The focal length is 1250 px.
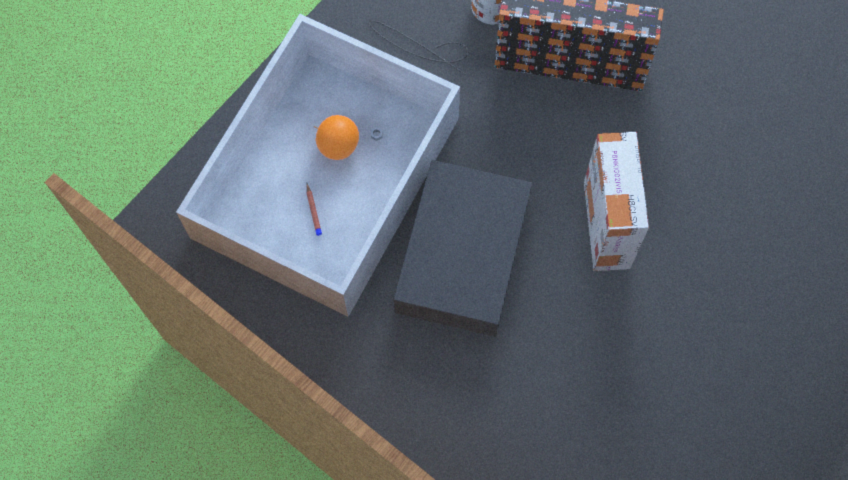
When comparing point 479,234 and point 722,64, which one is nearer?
point 479,234

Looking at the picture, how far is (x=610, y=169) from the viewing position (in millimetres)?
1914

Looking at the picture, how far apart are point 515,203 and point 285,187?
39.3cm

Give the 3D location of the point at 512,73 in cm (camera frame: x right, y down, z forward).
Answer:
(15.5, -29.1, 218.9)

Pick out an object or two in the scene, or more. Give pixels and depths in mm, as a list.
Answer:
- pen (313, 211): 2090 mm

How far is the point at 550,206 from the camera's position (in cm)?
210.3

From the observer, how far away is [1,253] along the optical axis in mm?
2754

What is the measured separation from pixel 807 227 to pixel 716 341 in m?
0.257

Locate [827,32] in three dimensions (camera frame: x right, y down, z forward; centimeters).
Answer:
(71.2, -36.6, 221.2)

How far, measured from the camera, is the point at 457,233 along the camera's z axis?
2010 millimetres

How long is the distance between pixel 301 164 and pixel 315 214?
9.9 cm

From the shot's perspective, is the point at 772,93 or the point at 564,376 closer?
the point at 564,376

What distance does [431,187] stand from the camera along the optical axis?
2.038 meters

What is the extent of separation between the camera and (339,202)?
82.90 inches

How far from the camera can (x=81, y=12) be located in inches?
116.56

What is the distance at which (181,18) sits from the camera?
295.3 cm

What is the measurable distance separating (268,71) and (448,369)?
0.570 metres

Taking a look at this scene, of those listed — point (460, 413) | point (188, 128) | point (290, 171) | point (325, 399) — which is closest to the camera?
point (325, 399)
